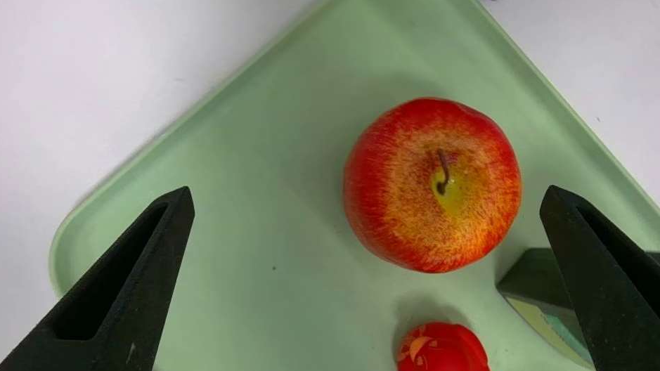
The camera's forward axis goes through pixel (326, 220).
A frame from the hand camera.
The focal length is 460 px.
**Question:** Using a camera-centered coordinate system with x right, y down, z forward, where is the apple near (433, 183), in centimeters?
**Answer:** (4.5, -1.6, 19.1)

